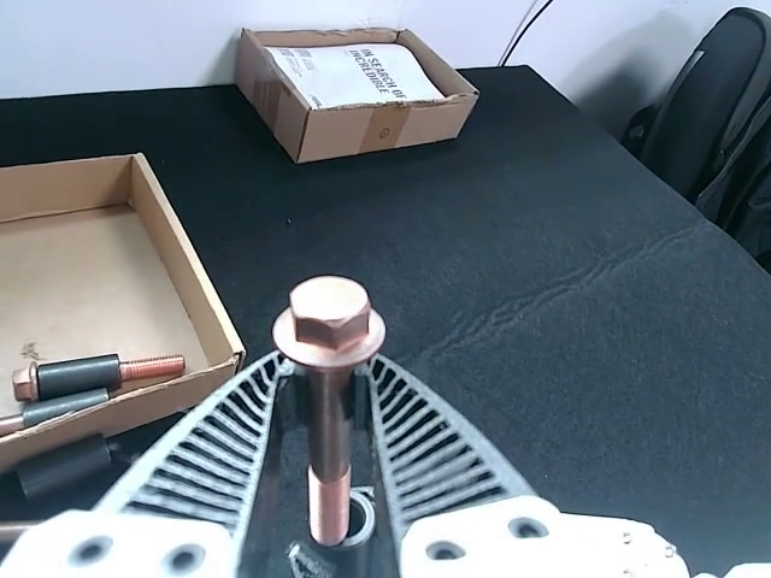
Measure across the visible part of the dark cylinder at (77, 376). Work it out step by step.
True size ≈ 1.6 cm
Opposite edges: (75, 359), (80, 391)
Apparent size = √((80 − 75)² + (391 − 359)²) = 32 px
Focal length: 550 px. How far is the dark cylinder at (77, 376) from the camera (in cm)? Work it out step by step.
Distance from the camera = focal length × true size ÷ apparent size = 550 × 1.6 ÷ 32 = 27.5 cm
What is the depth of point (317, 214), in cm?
44.3
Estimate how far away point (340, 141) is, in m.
0.492
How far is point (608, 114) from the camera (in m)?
1.011
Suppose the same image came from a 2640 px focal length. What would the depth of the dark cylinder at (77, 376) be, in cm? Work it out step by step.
Distance from the camera = focal length × true size ÷ apparent size = 2640 × 1.6 ÷ 32 = 132.0 cm
